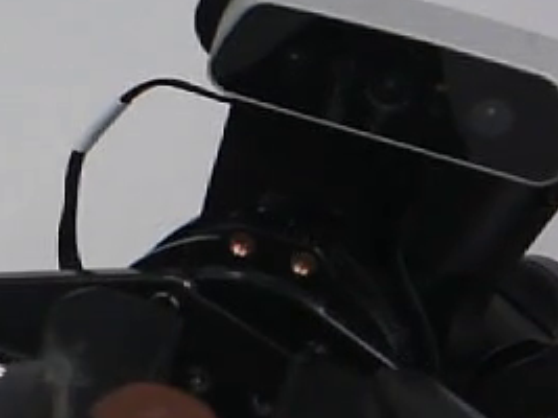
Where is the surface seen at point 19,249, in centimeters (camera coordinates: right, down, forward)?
(-17.2, 2.7, 67.4)

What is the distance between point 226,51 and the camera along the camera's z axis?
0.692 ft

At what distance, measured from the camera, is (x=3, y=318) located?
0.653 ft

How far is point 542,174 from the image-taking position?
0.218 metres

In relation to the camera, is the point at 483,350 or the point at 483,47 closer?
the point at 483,47

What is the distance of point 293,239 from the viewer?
0.212m

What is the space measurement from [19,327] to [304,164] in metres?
0.071

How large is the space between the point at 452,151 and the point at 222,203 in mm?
53

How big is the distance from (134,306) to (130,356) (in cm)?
1.5

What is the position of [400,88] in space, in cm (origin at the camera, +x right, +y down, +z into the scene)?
(2.4, -2.4, 21.1)

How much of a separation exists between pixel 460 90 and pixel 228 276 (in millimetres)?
60

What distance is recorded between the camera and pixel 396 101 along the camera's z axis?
21.2cm

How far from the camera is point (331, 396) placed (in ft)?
0.538

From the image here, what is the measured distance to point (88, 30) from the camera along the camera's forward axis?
0.612 metres

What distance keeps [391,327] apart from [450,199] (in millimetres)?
38

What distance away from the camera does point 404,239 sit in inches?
9.34

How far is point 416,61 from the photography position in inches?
8.16

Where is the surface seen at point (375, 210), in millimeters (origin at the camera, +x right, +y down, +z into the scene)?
(21, 0, 233)
